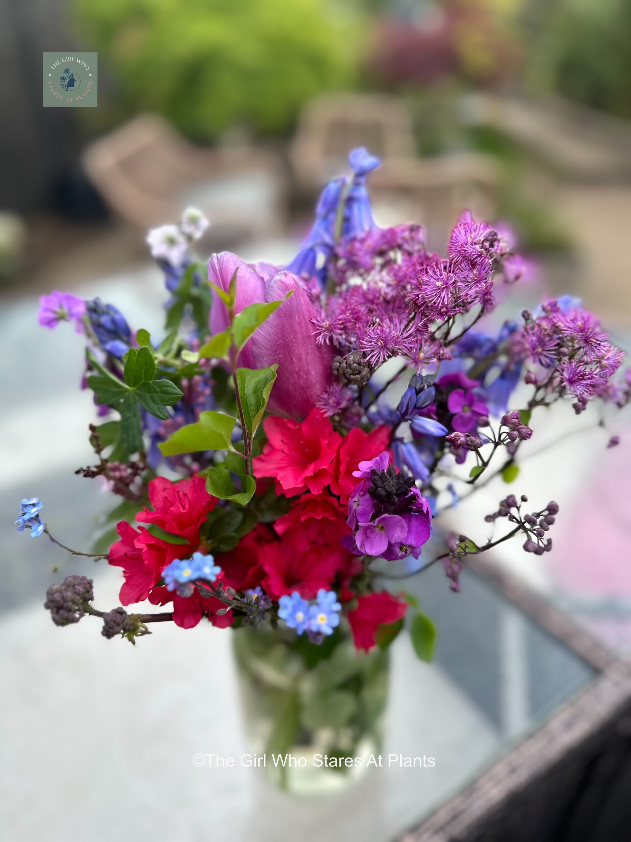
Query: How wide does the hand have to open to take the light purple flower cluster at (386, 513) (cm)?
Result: About 4.6 cm.
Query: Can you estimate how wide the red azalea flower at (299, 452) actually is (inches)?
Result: Something like 1.6 in.
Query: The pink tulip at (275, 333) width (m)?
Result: Close to 0.040 m.
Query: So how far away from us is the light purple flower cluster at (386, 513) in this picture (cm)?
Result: About 40.8 cm.
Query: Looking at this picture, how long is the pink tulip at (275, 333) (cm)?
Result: Somewhere around 8.2 cm.
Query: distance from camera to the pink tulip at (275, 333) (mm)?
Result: It's 425 mm away.
